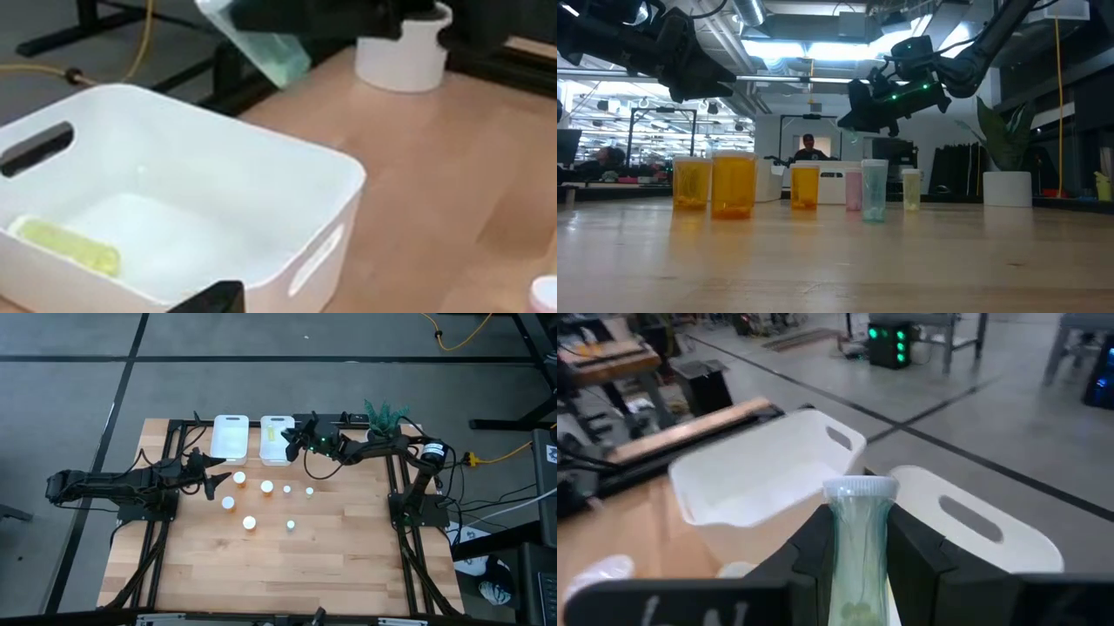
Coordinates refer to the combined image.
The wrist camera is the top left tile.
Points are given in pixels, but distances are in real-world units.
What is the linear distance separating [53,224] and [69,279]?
3.83 inches

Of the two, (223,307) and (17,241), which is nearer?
(223,307)

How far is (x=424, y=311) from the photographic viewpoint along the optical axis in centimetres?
37.7

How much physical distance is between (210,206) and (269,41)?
0.487ft

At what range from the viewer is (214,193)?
1.422ft

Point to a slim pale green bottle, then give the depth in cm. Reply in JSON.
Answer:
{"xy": [277, 55], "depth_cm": 33.7}

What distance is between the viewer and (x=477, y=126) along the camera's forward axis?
598 millimetres

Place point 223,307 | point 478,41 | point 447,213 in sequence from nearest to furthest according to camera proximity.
point 223,307 < point 478,41 < point 447,213

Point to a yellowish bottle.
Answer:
[65,245]

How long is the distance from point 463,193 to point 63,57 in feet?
8.786

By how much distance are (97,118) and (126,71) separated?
2.471 metres

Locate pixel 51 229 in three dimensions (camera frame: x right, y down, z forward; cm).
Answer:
(-13.5, 4.4, 40.4)

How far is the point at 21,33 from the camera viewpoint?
3095 millimetres

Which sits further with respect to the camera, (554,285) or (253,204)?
(253,204)

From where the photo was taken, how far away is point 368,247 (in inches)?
16.93

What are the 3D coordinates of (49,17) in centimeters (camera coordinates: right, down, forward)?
(-108.2, -65.7, 329.6)

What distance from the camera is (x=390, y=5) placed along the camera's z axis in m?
0.315

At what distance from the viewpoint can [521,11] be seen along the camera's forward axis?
0.281 meters

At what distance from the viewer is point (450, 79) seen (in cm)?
69.2
